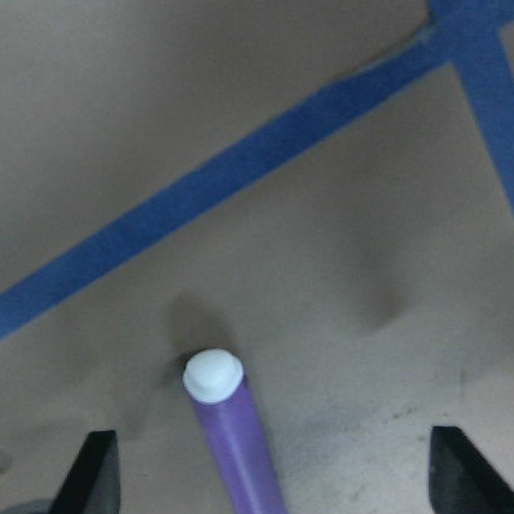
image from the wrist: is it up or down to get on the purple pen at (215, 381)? Move the hand up.
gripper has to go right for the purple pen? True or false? false
